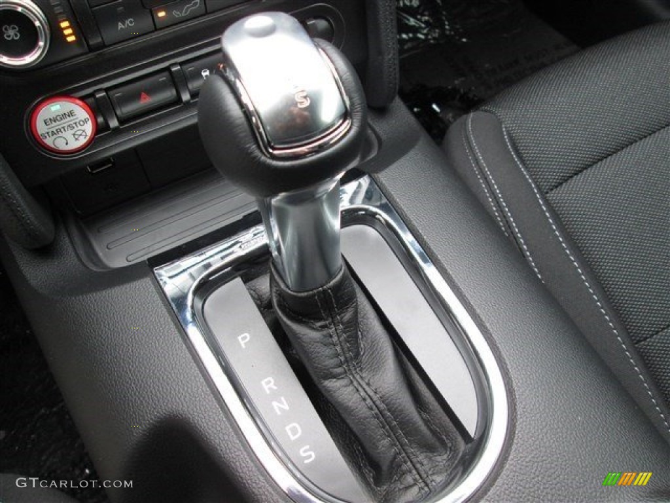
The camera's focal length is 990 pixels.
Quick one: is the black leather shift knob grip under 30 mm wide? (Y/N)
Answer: N
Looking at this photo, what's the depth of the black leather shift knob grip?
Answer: about 391 mm
